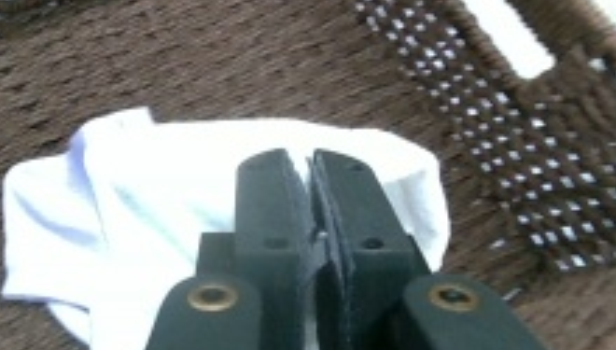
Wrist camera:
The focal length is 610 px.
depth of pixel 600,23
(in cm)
approx. 24.0 cm
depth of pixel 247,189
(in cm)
approx. 9.9 cm
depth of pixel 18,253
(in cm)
approx. 24.6 cm
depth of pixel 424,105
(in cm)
approx. 34.4 cm
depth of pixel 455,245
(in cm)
approx. 32.0 cm
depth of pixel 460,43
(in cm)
approx. 30.3 cm
